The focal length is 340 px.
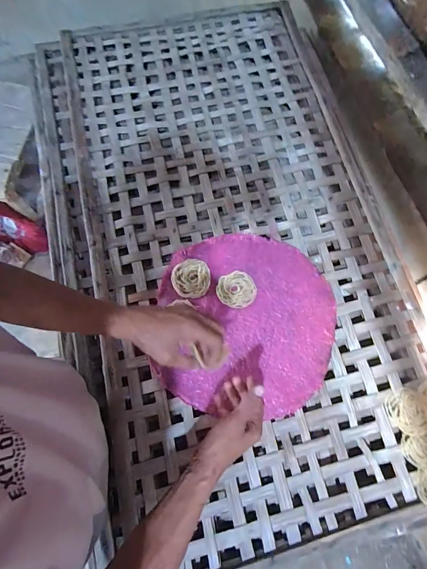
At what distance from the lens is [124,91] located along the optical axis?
809 millimetres

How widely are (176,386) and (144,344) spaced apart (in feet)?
0.610

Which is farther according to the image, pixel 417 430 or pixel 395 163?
pixel 395 163

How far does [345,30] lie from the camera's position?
2.984 feet

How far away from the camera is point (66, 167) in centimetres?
75.6

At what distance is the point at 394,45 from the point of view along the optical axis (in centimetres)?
76.3

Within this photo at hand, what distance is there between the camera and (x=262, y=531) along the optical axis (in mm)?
504

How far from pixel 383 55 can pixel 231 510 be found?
3.221 feet

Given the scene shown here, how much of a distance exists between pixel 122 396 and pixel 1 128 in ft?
4.062

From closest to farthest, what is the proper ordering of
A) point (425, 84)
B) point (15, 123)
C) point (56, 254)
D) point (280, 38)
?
point (56, 254)
point (425, 84)
point (280, 38)
point (15, 123)

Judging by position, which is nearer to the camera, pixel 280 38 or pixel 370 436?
pixel 370 436

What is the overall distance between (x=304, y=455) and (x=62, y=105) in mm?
888

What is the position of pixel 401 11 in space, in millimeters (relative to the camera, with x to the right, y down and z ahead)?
(440, -636, 801)

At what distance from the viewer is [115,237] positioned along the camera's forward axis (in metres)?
0.677

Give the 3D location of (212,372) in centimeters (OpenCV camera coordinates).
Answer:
(-0.1, 15.6, 59.3)

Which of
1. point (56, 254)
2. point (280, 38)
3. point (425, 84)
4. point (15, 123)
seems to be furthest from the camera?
point (15, 123)

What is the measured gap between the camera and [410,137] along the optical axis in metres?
0.801

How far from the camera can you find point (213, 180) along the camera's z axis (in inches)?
29.07

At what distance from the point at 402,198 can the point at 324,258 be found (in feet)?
0.855

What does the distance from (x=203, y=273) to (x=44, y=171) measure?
16.65 inches

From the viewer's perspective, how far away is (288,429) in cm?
56.4

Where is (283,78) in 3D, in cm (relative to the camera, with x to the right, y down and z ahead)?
(17.0, -49.7, 83.5)
